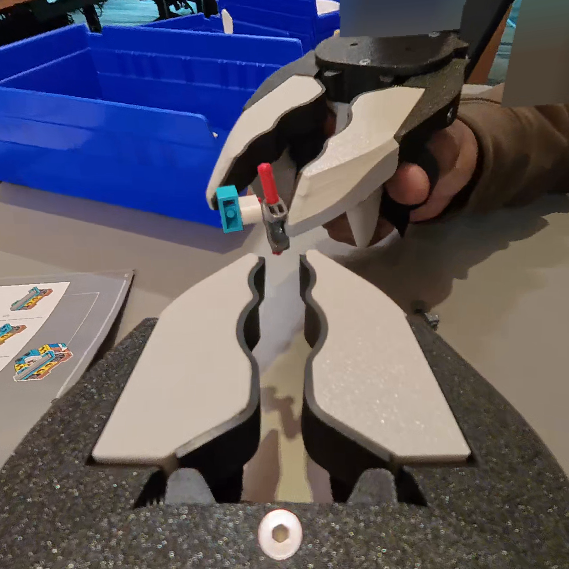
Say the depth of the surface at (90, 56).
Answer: 18 inches
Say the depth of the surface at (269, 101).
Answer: 7 inches
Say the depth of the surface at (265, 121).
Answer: 7 inches
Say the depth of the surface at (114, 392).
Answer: 3 inches
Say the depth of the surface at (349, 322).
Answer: 4 inches
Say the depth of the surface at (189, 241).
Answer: 12 inches
